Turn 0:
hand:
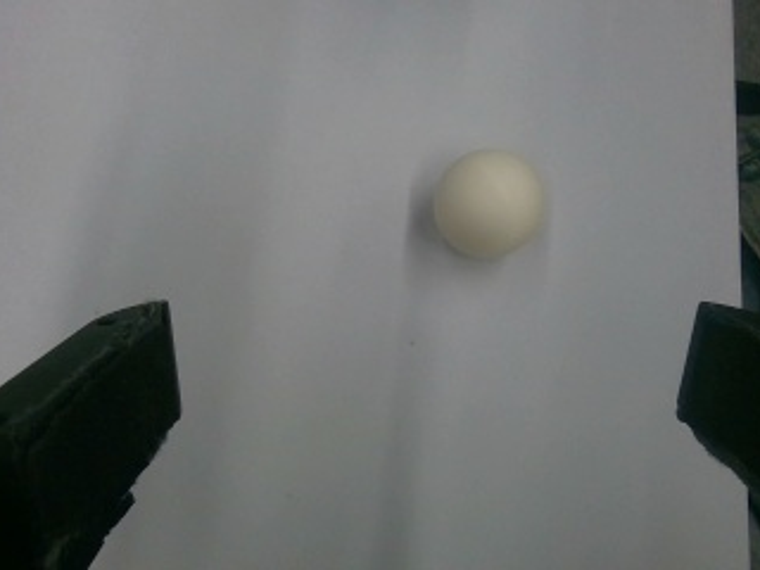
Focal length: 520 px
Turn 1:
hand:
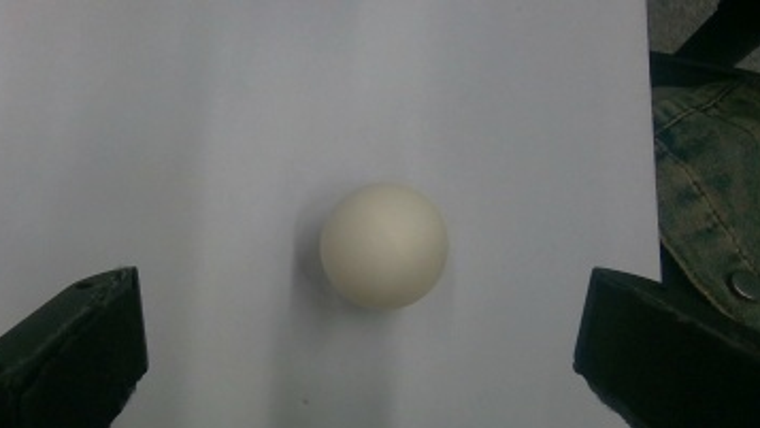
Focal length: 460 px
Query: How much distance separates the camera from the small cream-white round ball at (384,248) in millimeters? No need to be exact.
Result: 131mm
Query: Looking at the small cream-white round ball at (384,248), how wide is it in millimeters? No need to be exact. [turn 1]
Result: 39mm
